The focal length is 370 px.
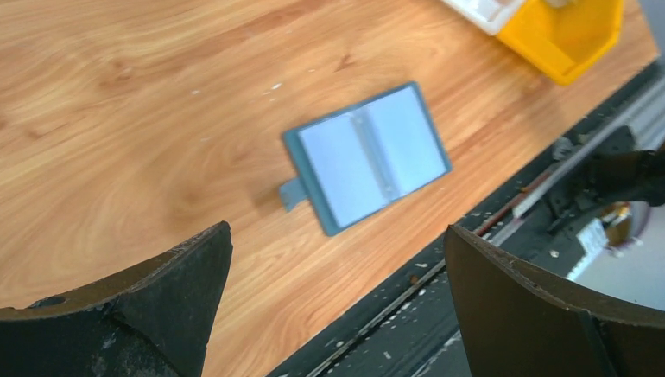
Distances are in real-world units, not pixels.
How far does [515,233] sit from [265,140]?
0.308 metres

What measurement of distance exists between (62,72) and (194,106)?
0.309ft

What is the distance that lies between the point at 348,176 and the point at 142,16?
21.5cm

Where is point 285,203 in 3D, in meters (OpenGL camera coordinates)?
(-0.041, -0.013, -0.331)

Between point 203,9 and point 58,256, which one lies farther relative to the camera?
point 203,9

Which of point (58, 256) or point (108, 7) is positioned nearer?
point (58, 256)

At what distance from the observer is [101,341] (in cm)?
6.8

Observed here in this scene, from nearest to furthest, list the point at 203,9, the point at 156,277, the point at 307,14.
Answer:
the point at 156,277, the point at 203,9, the point at 307,14

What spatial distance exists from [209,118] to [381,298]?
0.765 feet

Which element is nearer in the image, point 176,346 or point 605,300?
point 605,300

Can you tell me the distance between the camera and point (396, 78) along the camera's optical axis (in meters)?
0.386

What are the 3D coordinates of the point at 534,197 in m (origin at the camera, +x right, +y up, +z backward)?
(0.248, -0.011, -0.452)

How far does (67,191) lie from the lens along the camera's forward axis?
0.906 feet

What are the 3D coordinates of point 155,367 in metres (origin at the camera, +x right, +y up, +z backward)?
(-0.042, -0.042, -0.088)

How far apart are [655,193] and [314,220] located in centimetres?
38.3

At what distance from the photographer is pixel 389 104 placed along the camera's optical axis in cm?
36.8

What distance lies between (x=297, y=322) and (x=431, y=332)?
0.479 ft

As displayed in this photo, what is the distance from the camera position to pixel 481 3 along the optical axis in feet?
1.245

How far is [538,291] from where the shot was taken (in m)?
0.083

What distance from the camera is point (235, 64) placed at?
0.326 meters

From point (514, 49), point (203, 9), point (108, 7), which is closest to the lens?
point (108, 7)

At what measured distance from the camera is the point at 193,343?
0.111m

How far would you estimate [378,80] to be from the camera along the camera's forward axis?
14.85 inches
